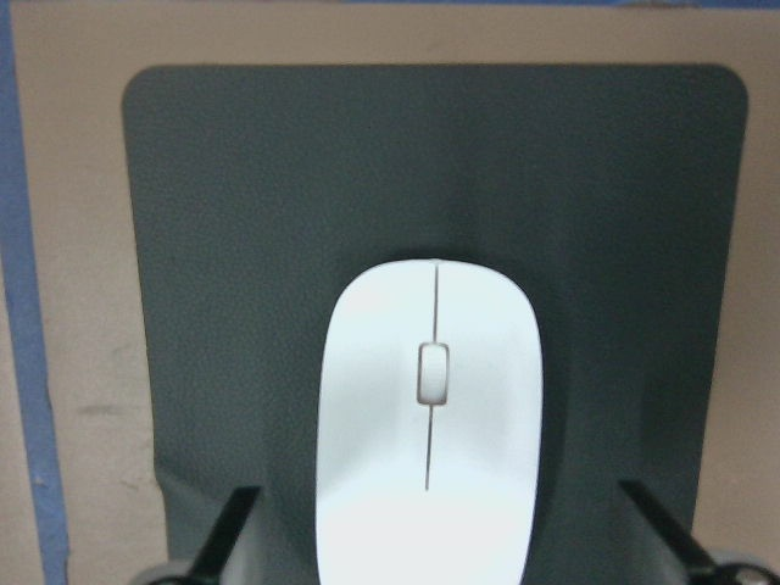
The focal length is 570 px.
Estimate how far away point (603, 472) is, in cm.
17.2
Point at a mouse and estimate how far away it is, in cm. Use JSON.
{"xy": [429, 427], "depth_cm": 14.7}
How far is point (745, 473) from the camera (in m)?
0.171
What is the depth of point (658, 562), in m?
0.118
